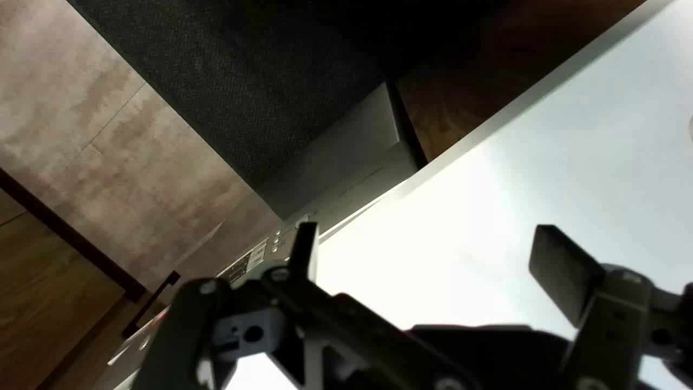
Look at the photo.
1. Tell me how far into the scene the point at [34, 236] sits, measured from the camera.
Relative to the camera, the point at [34, 236] sits at a depth of 47.6 inches.
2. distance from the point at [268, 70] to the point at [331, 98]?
As the crow flies, the point at [268, 70] to the point at [331, 98] is 7.7 inches.
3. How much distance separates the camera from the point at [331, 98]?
The distance between the camera and the point at [331, 98] comes out to 45.8 inches.
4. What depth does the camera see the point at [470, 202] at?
Relative to the camera, the point at [470, 202] sits at a depth of 13.2 inches.
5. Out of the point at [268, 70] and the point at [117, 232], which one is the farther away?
Between the point at [268, 70] and the point at [117, 232], the one lying at greater depth is the point at [117, 232].
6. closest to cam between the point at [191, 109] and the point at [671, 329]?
The point at [191, 109] and the point at [671, 329] differ in depth, and the closer of them is the point at [671, 329].
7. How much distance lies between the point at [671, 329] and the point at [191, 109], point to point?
Straight-line distance, the point at [671, 329] to the point at [191, 109]: 49.6 inches.
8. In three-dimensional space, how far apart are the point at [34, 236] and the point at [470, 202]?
The point at [34, 236] and the point at [470, 202] sit about 54.3 inches from each other.
